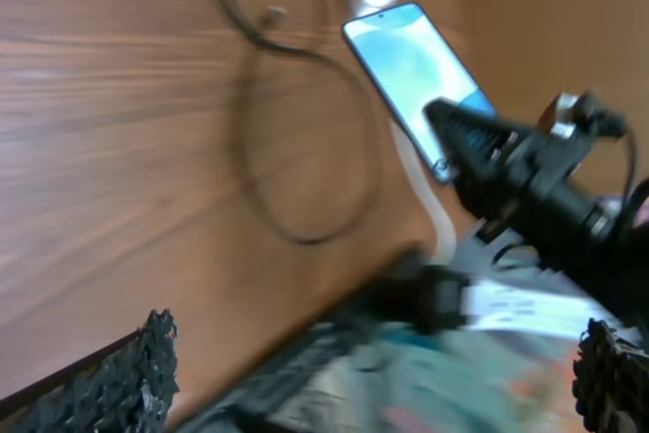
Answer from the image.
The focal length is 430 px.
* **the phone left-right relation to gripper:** right
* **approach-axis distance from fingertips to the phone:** 28 cm
